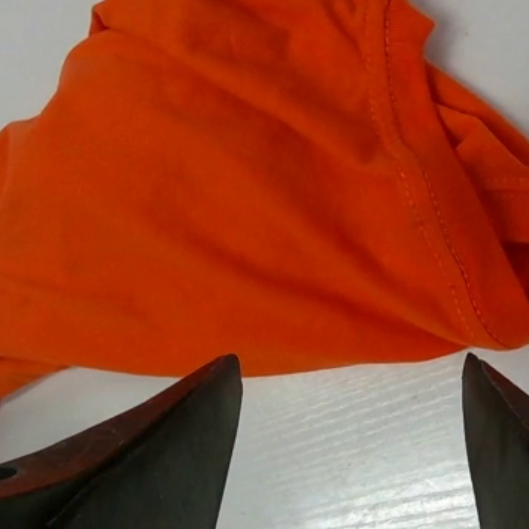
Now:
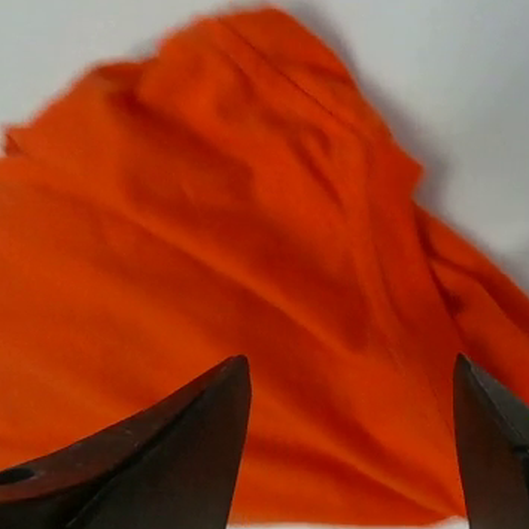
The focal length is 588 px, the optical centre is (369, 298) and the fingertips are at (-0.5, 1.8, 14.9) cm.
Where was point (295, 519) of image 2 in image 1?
[307, 356]
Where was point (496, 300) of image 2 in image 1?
[495, 135]
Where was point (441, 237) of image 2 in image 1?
[448, 85]
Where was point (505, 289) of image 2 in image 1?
[503, 128]
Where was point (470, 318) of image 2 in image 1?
[469, 147]
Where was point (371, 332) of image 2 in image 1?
[382, 156]
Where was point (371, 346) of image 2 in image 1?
[380, 163]
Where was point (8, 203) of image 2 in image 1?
[88, 66]
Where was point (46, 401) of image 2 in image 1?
[102, 241]
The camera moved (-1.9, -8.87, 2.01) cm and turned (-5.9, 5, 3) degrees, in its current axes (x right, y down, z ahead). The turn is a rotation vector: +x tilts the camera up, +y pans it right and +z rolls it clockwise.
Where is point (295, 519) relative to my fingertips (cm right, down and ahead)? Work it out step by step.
In image 1: (307, 356)
Lens distortion: small
With the camera's turn undone = (307, 356) rotated by (5.9, -5, -3) degrees = (257, 300)
Disparity in y = 300 - 519 = -219 px
Pixels from centre = 300 - 298 = 2 px
Depth = (focal length * move down - pixels from centre * move ahead) / disparity = (588 * (-8.87) - 2 * 2.01) / (-219) = (-5215.56 - 4.02) / (-219) = -5219.58 / (-219) = 23.8 cm
Right of the camera = (x - centre x) * depth / focal length = (295 - 369) * 23.8 / 588 = -3.0 cm
Down from the camera = (y - centre y) * depth / focal length = (519 - 298) * 23.8 / 588 = 8.9 cm
From the fingertips = (right, down, depth) - fingertips = (-3.0, 8.9, 23.8) - (-0.5, 1.8, 14.9) = (-2.5, 7.1, 8.9) cm
Between the fingers? no
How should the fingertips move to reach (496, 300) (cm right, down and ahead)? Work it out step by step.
In image 1: (495, 135)
Lens distortion: small
With the camera's turn undone = (495, 135) rotated by (5.9, -5, -3) degrees = (435, 65)
Disparity in y = 65 - 300 = -235 px
Pixels from centre = 65 - 298 = -233 px
Depth = (focal length * move down - pixels from centre * move ahead) / disparity = (588 * (-8.87) - (-233) * 2.01) / (-235) = (-5215.56 - (-468.33)) / (-235) = -4747.23 / (-235) = 20.2 cm
Right of the camera = (x - centre x) * depth / focal length = (496 - 369) * 20.2 / 588 = 4.4 cm
Down from the camera = (y - centre y) * depth / focal length = (300 - 298) * 20.2 / 588 = 0.1 cm
From the fingertips = (right, down, depth) - fingertips = (4.4, 0.1, 20.2) - (-0.5, 1.8, 14.9) = (4.9, -1.7, 5.3) cm
Between the fingers? no
